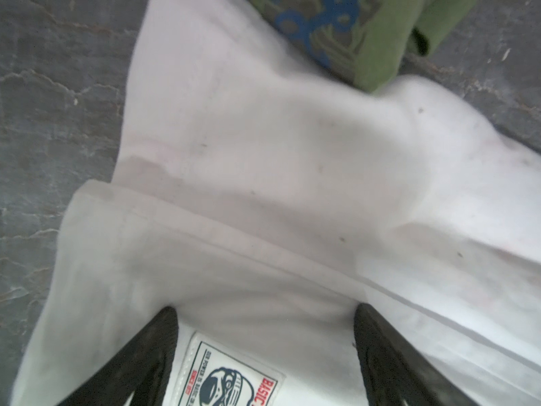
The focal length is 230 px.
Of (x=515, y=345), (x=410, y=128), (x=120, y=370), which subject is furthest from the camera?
(x=515, y=345)

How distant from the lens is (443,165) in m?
0.086

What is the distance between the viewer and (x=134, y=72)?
0.085 metres

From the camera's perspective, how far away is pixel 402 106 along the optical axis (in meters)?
0.083

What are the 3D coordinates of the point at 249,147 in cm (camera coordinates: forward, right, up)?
(8.6, -0.8, 2.0)

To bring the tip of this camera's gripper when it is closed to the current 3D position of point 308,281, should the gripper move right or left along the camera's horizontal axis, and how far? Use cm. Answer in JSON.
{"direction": "right", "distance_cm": 1.8}

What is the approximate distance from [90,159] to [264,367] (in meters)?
0.107

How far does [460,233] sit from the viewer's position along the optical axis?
93 millimetres

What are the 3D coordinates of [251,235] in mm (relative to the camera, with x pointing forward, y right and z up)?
(91, -8, -12)

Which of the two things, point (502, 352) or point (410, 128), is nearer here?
point (410, 128)

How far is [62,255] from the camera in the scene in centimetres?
8.8

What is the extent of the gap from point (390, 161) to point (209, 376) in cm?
10.9

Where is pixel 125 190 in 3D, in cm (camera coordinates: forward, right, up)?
(8.7, -5.7, 0.5)

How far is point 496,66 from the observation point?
0.098 metres

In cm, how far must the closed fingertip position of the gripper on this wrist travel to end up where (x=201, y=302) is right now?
2.7

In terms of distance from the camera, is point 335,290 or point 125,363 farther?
point 335,290

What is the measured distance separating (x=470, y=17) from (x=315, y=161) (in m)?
0.088

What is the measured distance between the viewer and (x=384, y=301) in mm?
98

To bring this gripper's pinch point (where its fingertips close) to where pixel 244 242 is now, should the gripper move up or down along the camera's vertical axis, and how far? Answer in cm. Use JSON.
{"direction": "up", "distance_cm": 3.3}

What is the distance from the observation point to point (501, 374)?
107 mm

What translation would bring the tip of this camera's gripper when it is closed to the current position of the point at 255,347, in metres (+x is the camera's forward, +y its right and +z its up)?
(0.003, -0.003, -0.010)

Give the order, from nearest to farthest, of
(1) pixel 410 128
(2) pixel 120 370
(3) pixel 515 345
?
(2) pixel 120 370 → (1) pixel 410 128 → (3) pixel 515 345

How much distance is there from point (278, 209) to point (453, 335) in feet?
0.307

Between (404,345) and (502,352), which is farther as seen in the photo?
(502,352)

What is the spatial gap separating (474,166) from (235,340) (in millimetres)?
115

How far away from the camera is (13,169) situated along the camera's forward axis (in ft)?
0.281

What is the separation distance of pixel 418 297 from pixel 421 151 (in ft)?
0.186
